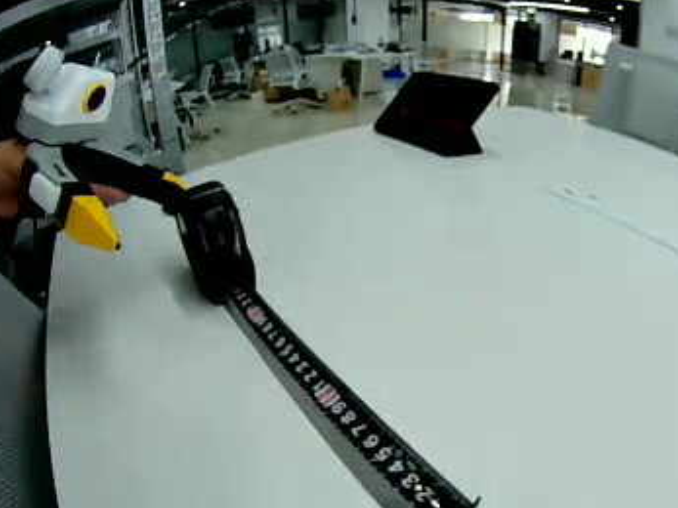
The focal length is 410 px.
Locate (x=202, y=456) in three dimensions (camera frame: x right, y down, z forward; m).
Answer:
(-0.078, 0.106, 0.198)

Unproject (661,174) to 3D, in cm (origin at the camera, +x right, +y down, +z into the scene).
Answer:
(52.7, -15.8, 53.3)

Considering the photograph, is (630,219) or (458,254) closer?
(458,254)

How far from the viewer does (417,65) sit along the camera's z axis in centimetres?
498.1

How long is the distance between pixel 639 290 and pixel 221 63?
5.961 meters

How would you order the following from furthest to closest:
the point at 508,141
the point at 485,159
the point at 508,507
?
the point at 508,141, the point at 485,159, the point at 508,507

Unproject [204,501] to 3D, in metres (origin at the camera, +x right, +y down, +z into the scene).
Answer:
(-0.073, 0.120, 0.174)

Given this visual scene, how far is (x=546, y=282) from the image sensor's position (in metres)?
0.301

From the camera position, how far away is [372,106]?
13.683 ft

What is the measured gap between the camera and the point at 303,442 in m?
0.202

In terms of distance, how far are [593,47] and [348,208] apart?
595.7cm

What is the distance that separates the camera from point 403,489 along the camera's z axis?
0.531 feet

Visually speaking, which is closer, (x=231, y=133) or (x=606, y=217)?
(x=606, y=217)

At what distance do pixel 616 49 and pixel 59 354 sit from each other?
52.94 inches

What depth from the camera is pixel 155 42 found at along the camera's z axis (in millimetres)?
896

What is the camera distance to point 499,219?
397mm

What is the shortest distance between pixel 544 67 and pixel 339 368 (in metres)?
6.008

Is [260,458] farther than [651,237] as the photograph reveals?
No

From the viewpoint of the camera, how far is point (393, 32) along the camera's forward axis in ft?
17.533

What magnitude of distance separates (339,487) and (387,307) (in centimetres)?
14.2

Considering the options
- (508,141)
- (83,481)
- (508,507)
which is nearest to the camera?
(508,507)

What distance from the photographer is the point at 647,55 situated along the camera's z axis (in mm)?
814

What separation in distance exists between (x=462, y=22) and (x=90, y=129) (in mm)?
6145
